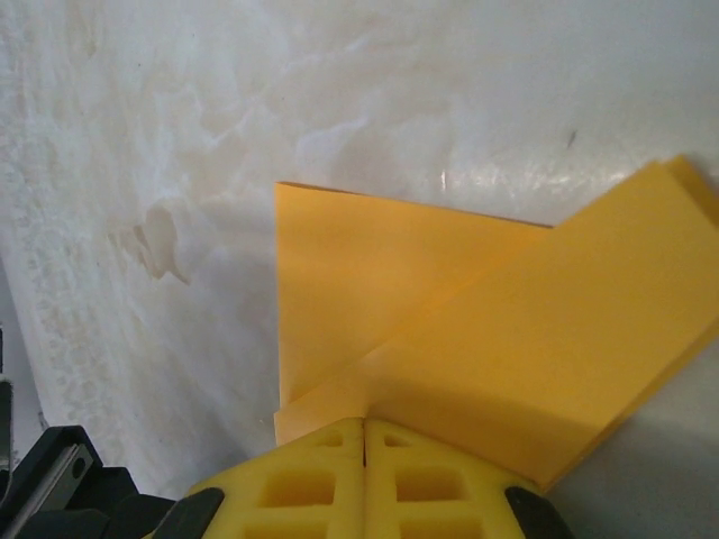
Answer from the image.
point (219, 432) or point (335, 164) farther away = point (219, 432)
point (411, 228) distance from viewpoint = 7 centimetres
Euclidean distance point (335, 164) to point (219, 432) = 11 centimetres
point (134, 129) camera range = 15 centimetres
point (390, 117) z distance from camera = 7 centimetres
